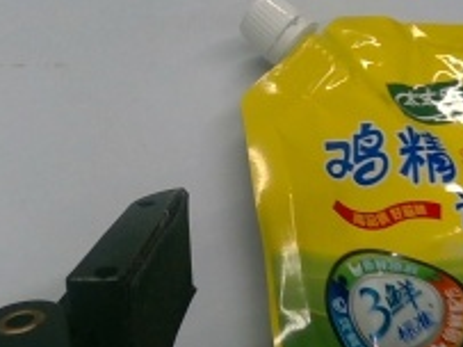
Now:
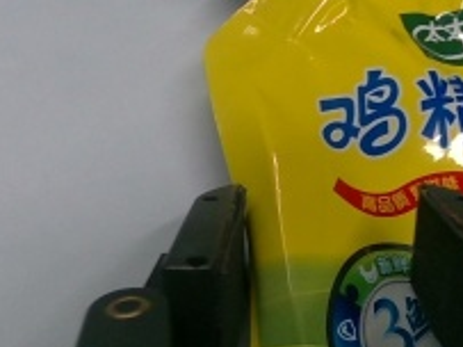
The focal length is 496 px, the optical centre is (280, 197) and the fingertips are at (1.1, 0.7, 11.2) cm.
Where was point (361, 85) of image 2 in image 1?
[356, 133]
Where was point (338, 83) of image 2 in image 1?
[339, 131]
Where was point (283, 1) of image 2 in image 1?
[301, 68]
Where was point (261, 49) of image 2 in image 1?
[283, 102]
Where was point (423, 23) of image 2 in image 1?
[403, 92]
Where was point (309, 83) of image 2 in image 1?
[317, 129]
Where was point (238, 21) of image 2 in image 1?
[267, 81]
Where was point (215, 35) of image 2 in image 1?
[249, 90]
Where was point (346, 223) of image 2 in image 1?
[340, 232]
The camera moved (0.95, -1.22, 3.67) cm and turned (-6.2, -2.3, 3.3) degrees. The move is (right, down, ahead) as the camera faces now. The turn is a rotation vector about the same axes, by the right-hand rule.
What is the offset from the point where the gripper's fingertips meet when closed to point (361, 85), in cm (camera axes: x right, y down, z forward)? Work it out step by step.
Same point in image 1: (356, 133)
Lens distortion: small, but the shift is too small to rely on once the turn is undone
Depth ~ 12.0 cm
Right of the camera = (x - centre x) * depth / focal length = (361 - 280) * 12.0 / 496 = 2.0 cm
Down from the camera = (y - centre y) * depth / focal length = (85 - 197) * 12.0 / 496 = -2.7 cm
Offset = (right, down, depth) - fingertips = (2.0, -2.7, 12.0) - (1.1, 0.7, 11.2) = (0.9, -3.4, 0.8) cm
Would closing now pinch that exact spot? no
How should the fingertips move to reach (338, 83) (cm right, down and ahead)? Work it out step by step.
Same point in image 1: (339, 131)
Lens distortion: small
Corrected for the turn = (339, 131) rotated by (6.2, 2.3, -3.3) degrees = (355, 71)
Shift in x = 355 - 338 = 17 px
Pixels from centre = 355 - 280 = 75 px
Depth = (focal length * move right - pixels from centre * move ahead) / shift = (496 * 0.95 - 75 * 3.67) / 17 = (471.2 - 275.25) / 17 = 195.95 / 17 = 11.5 cm
Right of the camera = (x - centre x) * depth / focal length = (338 - 280) * 11.5 / 496 = 1.3 cm
Down from the camera = (y - centre y) * depth / focal length = (83 - 197) * 11.5 / 496 = -2.6 cm
Offset = (right, down, depth) - fingertips = (1.3, -2.6, 11.5) - (1.1, 0.7, 11.2) = (0.2, -3.3, 0.3) cm
Would closing now pinch that exact spot? no
